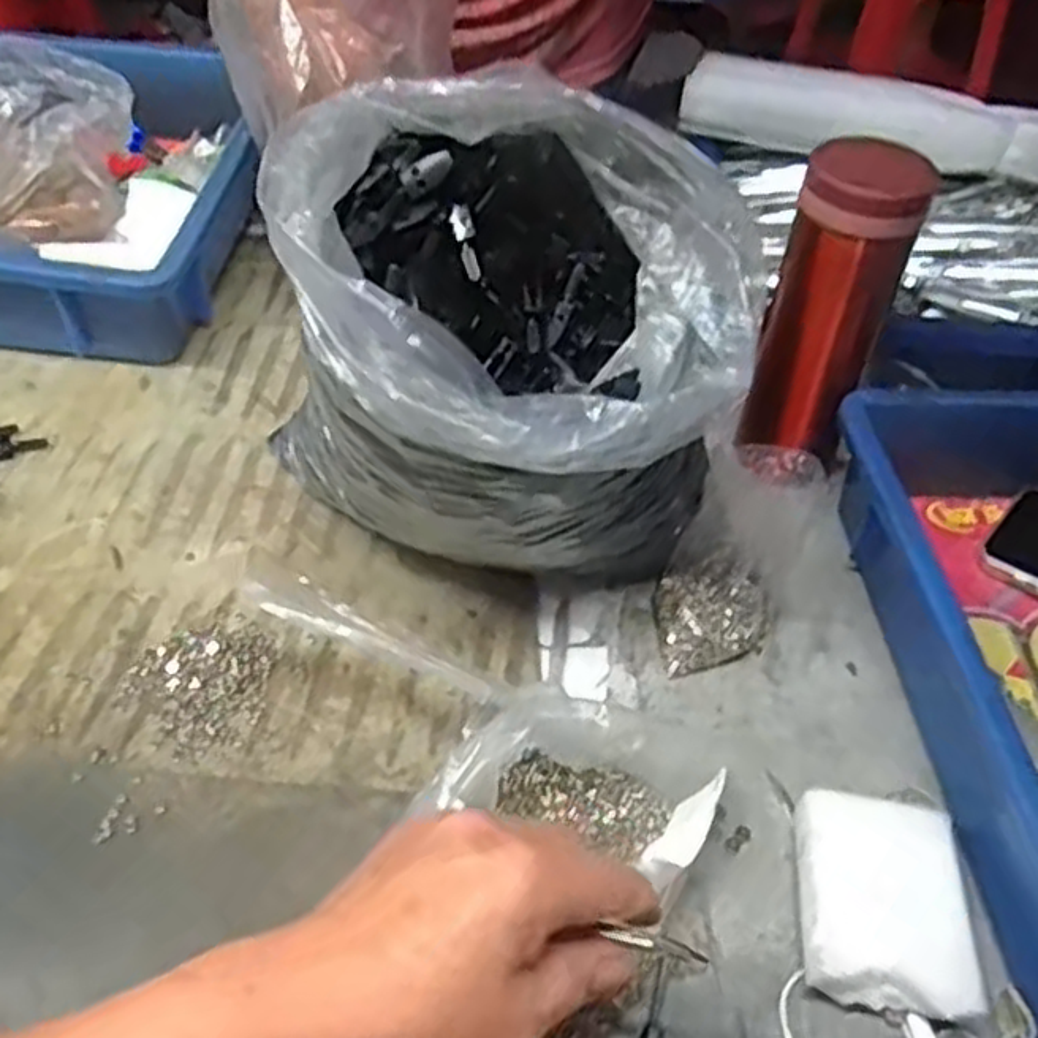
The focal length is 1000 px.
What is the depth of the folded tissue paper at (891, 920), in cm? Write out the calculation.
Edges: (891, 800), (891, 1011)
Real size ≈ 8.4 cm
Size in pixels = 1011 - 800 = 211 px
Distance = focal length × real size / size in pixels = 1000 × 8.4 / 211 = 39.8 cm
